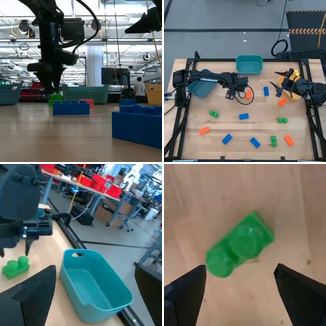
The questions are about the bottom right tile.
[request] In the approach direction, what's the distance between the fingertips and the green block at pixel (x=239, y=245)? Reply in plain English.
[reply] To be level with the green block at pixel (x=239, y=245), the gripper must still advance 8 millimetres.
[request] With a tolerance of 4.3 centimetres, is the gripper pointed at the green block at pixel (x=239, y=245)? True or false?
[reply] true
